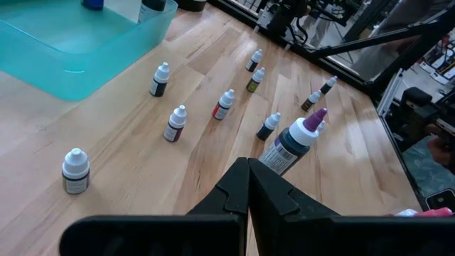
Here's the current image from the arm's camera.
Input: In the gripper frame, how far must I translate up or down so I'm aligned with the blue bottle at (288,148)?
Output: Down by 0.043 m
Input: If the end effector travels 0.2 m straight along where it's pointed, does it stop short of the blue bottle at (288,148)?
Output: Nope
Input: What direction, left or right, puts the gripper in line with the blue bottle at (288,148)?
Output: Right
